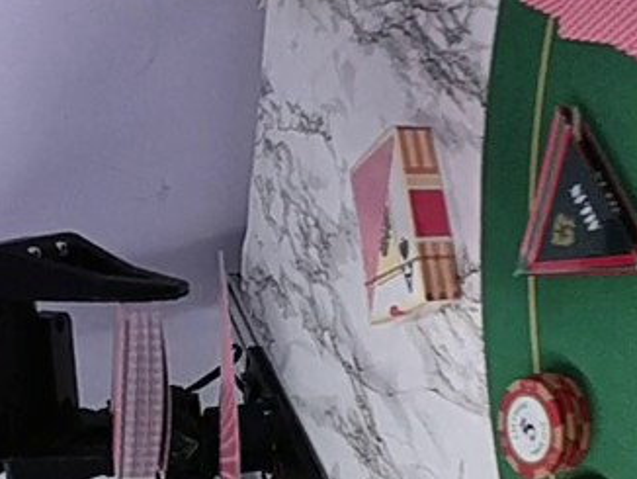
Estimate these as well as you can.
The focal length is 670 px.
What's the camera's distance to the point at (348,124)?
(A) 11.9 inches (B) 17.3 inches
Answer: B
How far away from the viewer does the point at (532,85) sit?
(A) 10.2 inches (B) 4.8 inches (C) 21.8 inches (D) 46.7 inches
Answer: A
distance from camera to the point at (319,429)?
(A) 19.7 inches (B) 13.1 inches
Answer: A
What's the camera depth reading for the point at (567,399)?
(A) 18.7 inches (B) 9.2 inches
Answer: B
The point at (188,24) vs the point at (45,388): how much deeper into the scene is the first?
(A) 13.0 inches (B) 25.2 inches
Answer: A
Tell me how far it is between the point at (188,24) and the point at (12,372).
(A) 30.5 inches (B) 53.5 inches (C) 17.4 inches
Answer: C
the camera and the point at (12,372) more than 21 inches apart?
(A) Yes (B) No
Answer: B
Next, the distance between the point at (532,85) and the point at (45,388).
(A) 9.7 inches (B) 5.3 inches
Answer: A
